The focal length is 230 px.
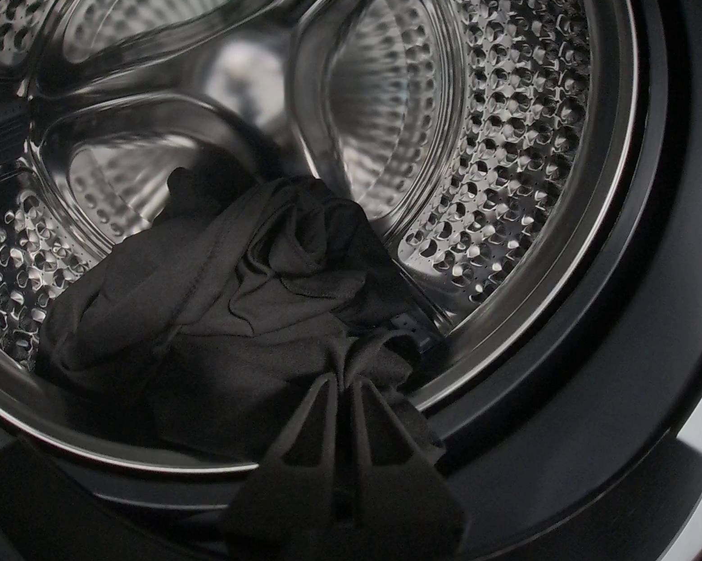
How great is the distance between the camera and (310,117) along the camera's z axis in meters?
0.178

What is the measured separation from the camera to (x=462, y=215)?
0.801ft

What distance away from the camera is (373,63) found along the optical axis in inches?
7.62

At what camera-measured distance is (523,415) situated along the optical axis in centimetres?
7.4

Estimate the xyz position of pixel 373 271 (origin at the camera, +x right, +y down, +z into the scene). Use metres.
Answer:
(0.018, -0.007, 0.182)

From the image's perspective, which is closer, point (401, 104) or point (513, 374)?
point (513, 374)

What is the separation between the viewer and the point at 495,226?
21.0cm

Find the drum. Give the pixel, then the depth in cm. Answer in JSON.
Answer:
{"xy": [527, 90], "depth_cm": 14.9}

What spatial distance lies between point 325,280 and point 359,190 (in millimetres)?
176

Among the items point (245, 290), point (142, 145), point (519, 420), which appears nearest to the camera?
point (519, 420)

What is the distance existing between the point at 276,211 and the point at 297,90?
0.125m

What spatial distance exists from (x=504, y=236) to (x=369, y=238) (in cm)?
13.3

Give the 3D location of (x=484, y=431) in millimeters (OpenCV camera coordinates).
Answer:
(52, 60, 77)

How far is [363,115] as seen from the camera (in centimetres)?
22.5

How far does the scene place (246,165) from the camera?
0.594 ft

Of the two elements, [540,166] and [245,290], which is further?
[540,166]

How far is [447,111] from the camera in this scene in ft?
0.818

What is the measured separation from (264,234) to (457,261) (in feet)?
0.641
